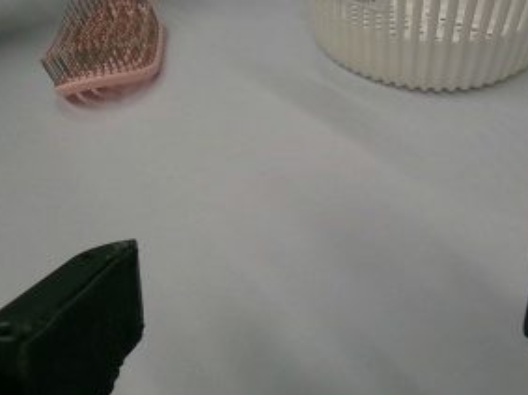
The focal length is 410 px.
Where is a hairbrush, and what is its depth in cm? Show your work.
Pixel: (109, 45)
Endpoints: (47, 51), (163, 51)
Size in the image = 163 − 47 = 116 px
Actual size ≈ 8.7 cm
Depth = focal length × actual size ÷ size in the image = 410 × 8.7 ÷ 116 = 30.7 cm
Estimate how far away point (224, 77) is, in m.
0.264
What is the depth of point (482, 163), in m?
0.187
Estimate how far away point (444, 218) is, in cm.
17.0
